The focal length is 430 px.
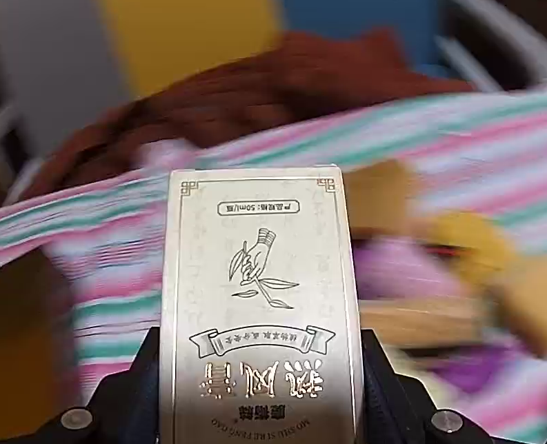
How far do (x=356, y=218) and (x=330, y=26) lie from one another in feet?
2.372

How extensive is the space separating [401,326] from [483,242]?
0.308ft

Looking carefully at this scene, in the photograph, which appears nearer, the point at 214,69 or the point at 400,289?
the point at 400,289

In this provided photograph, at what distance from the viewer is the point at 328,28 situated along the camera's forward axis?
0.883 m

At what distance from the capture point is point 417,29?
0.879 metres

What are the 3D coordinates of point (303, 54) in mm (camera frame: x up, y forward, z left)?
(300, 717, -55)

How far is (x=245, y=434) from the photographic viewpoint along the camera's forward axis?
92mm

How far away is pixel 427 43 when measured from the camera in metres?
0.903

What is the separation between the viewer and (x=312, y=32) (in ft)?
2.914

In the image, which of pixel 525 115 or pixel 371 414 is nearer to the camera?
pixel 371 414

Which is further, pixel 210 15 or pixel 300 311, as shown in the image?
pixel 210 15

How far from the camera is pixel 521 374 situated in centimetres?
25.1

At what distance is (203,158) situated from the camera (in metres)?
0.490

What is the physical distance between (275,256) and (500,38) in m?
0.704

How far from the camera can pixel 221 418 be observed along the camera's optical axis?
0.094 m

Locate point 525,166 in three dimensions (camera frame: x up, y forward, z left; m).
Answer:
(0.057, 0.378, -0.259)

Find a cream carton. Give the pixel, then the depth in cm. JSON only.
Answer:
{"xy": [261, 336], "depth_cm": 10.3}
